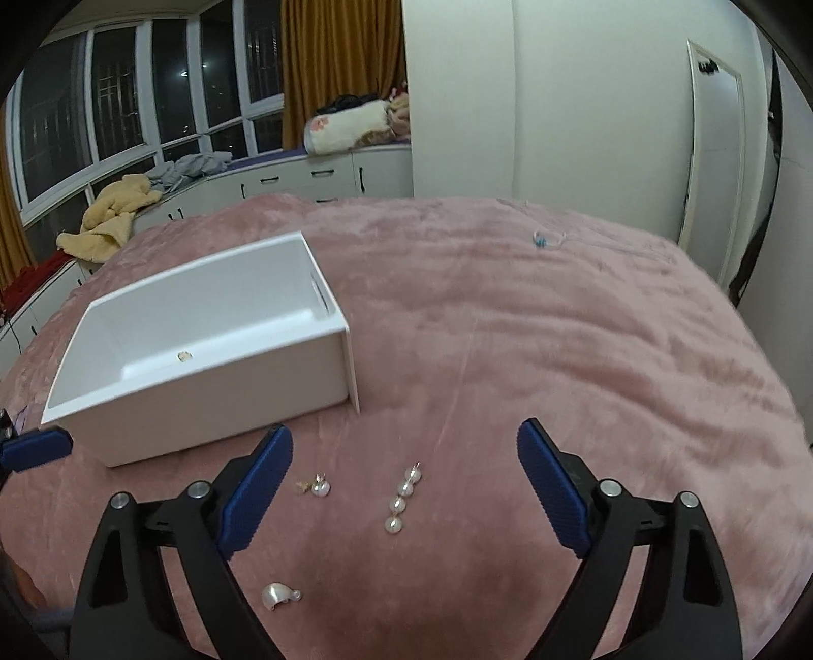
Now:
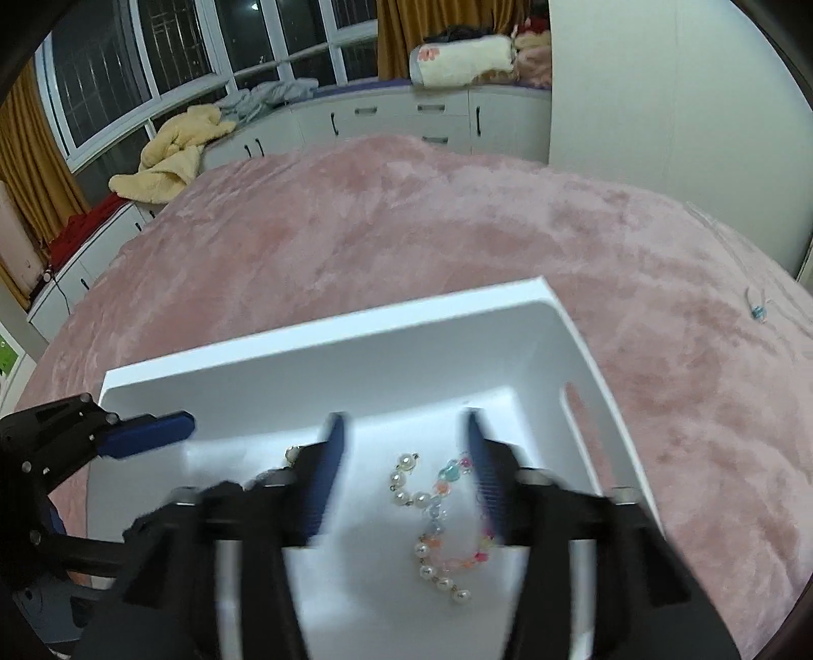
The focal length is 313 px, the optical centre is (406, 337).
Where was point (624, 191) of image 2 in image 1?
[440, 201]
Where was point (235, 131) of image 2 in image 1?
[160, 201]
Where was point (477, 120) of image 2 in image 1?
[360, 178]
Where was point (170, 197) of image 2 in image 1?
[106, 258]
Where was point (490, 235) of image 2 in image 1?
[315, 242]
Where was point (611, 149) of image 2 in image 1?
[465, 180]
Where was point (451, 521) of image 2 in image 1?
hidden
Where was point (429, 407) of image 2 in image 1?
[260, 323]
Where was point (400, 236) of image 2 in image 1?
hidden
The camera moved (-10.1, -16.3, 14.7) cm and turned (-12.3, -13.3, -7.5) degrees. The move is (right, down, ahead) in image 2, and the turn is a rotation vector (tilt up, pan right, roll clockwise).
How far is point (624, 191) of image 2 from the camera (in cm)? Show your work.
Same point in image 1: (440, 201)
Lens distortion: too large to triangulate
Depth ≈ 37.8 cm
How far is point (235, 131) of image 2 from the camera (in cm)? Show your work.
Same point in image 1: (160, 201)
Lens distortion: too large to triangulate
Depth ≈ 114.8 cm
